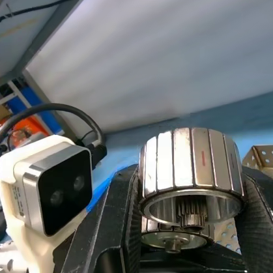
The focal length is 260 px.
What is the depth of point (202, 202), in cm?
9.1
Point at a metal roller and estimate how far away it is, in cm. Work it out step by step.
Location: (191, 176)
Endpoints: (140, 180), (241, 178)
Span in pixels = √((241 − 140)² + (180 − 178)²) = 101 px
Physical span ≈ 3.0 cm
Distance = focal length × physical span ÷ span in pixels = 260 × 3.0 ÷ 101 = 7.7 cm
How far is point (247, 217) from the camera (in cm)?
8.0
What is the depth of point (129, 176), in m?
0.084
